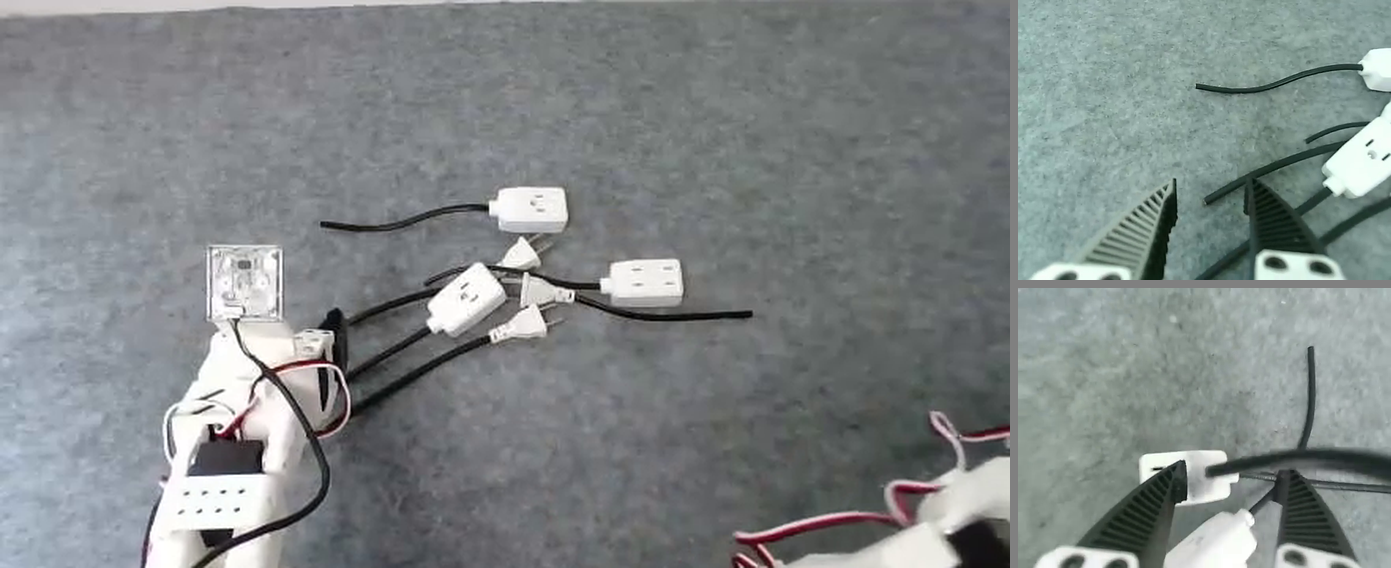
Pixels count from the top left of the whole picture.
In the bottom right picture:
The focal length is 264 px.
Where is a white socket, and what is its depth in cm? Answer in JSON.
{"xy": [1199, 492], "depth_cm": 15.3}
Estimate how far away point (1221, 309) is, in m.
0.18
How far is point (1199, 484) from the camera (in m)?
0.15
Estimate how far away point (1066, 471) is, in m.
0.16
